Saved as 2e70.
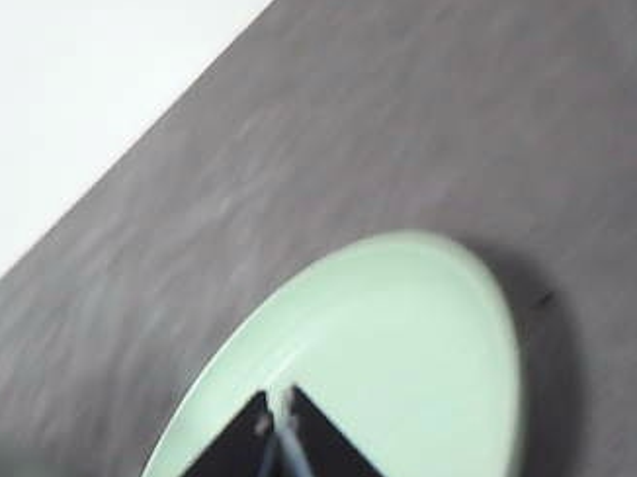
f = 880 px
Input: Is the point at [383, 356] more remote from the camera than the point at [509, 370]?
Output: yes
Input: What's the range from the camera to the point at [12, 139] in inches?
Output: Its depth is about 33.7in.
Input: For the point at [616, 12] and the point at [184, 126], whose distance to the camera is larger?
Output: It would be the point at [184, 126].
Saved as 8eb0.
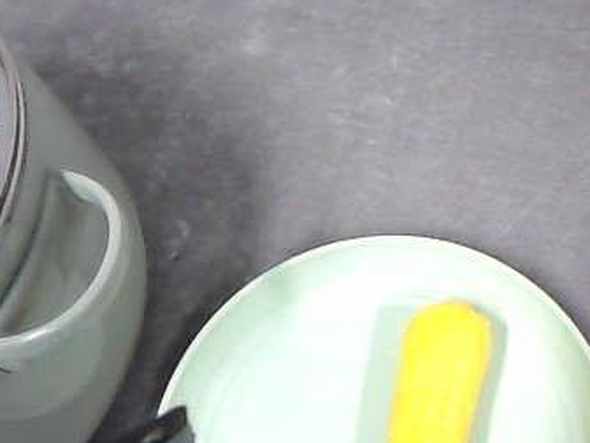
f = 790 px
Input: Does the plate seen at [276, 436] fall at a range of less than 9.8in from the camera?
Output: no
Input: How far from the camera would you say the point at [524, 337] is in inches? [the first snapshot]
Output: Maybe 11.7in.
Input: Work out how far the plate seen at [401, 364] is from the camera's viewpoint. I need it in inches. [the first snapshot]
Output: Somewhere near 13.0in.
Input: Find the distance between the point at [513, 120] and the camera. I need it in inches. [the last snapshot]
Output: Depth: 16.8in.
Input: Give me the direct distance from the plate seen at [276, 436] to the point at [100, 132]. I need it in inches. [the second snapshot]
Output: I'd say 8.4in.
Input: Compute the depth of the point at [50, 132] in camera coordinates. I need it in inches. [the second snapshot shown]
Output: Roughly 12.5in.
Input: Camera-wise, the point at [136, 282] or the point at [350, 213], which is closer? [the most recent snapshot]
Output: The point at [136, 282], I think.
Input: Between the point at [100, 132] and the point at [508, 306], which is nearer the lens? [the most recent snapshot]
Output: That's the point at [508, 306].
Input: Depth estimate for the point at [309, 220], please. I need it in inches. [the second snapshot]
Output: Its depth is about 16.6in.
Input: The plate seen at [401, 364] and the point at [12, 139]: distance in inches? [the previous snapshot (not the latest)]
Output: That's roughly 25.1in.
